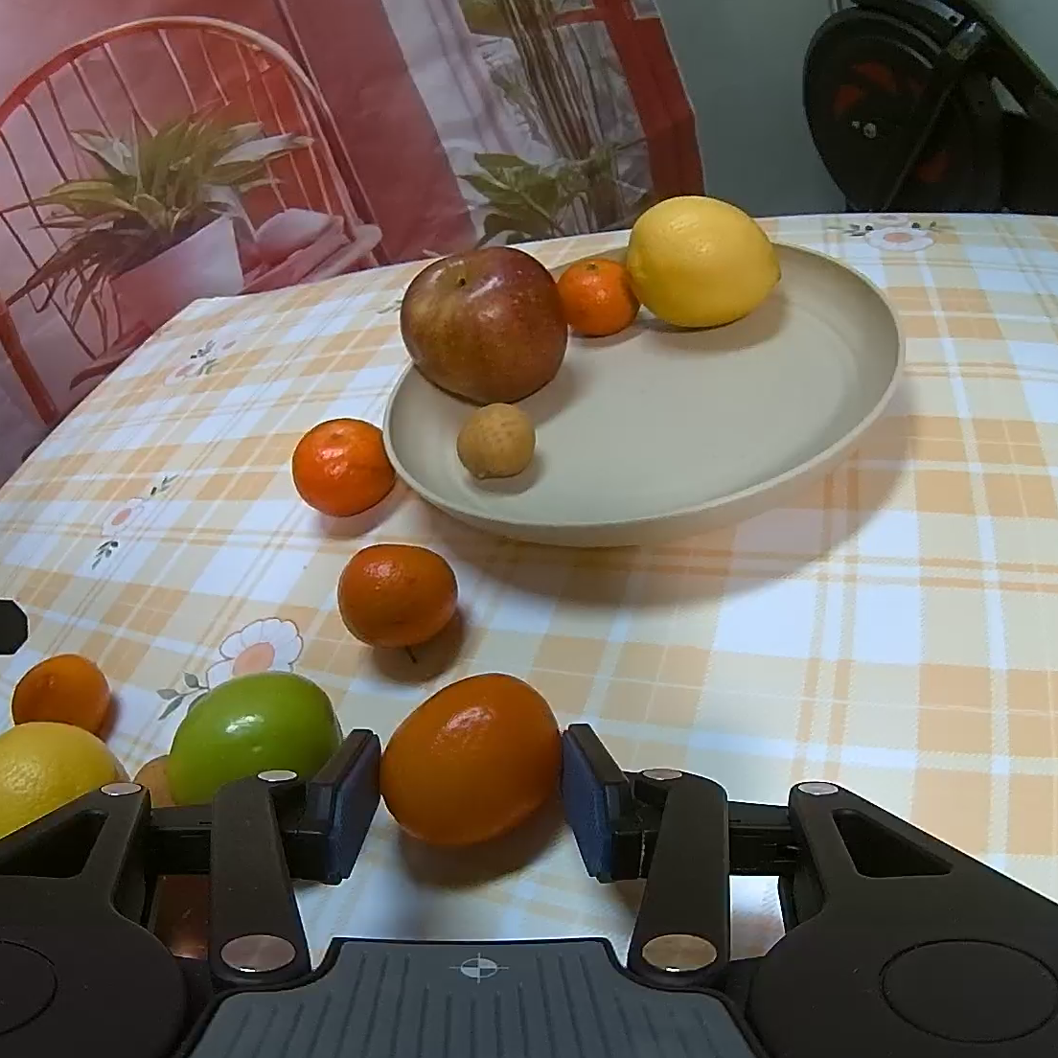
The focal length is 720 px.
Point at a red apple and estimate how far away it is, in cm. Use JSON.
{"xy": [484, 323], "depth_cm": 25.0}
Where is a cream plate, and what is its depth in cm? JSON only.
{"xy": [665, 431], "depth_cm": 24.5}
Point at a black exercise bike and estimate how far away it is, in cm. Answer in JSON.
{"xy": [926, 106], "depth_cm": 79.2}
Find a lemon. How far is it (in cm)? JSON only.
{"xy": [702, 263], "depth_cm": 24.6}
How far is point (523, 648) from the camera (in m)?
0.205
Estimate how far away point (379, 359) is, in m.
0.376
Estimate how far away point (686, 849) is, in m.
0.076
